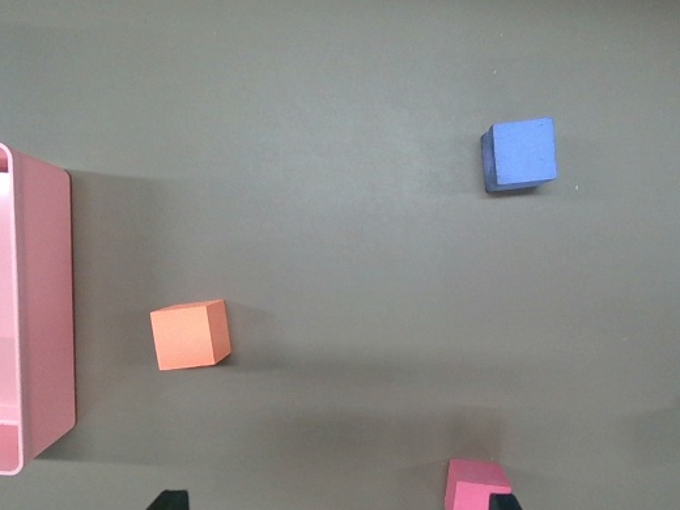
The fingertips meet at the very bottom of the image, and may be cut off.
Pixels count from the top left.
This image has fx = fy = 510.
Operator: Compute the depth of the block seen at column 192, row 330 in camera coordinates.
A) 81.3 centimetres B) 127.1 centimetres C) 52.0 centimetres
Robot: C
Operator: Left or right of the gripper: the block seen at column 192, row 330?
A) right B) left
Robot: B
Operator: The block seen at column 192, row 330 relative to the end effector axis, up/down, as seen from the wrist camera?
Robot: up 1.3 centimetres
